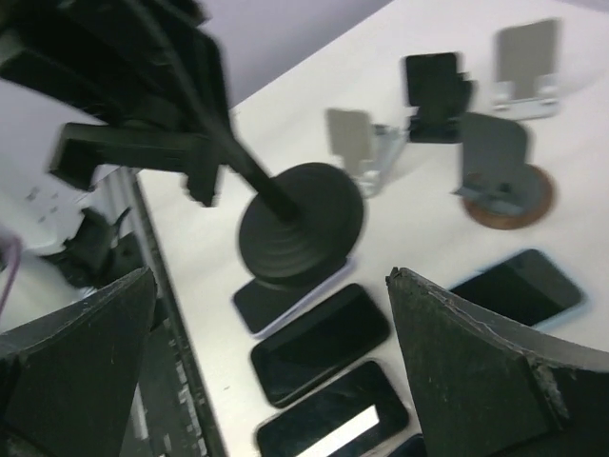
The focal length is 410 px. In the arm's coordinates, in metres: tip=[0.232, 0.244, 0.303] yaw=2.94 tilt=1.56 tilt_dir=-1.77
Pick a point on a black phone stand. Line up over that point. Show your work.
Black phone stand: pixel (439, 86)
Where the gripper would land: (397, 440)
Offset right in the image: about 0.129 m
Offset up in the image: about 0.369 m
Image right, in the arm's axes = (cos(yaw), sin(yaw)) = (cos(2.94), sin(2.94)) = (-0.980, 0.200)
Image up, in the arm's axes = (-sin(yaw), cos(yaw)) = (-0.200, -0.980)
Move = offset right * image right + offset up * image up = 0.129 * (-0.980, 0.200) + 0.369 * (-0.200, -0.980) = (-0.200, -0.336) m
New position = tip + move = (0.232, 0.244) + (-0.200, -0.336) = (0.032, -0.092) m
Distance to move = sqrt((-0.200)^2 + (-0.336)^2) = 0.391 m
Lined up before moving (within 0.02 m)? 0.391 >= 0.02, so no
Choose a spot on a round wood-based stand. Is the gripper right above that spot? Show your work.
Round wood-based stand: pixel (495, 221)
Where the gripper would land: (397, 440)
Offset right in the image: about 0.141 m
Offset up in the image: about 0.200 m
Image right, in the arm's axes = (cos(yaw), sin(yaw)) = (cos(2.94), sin(2.94)) = (-0.980, 0.200)
Image up, in the arm's axes = (-sin(yaw), cos(yaw)) = (-0.200, -0.980)
Move = offset right * image right + offset up * image up = 0.141 * (-0.980, 0.200) + 0.200 * (-0.200, -0.980) = (-0.178, -0.168) m
New position = tip + move = (0.232, 0.244) + (-0.178, -0.168) = (0.054, 0.076) m
Distance to move = sqrt((-0.178)^2 + (-0.168)^2) = 0.245 m
Lined up (within 0.02 m)? 0.245 >= 0.02, so no
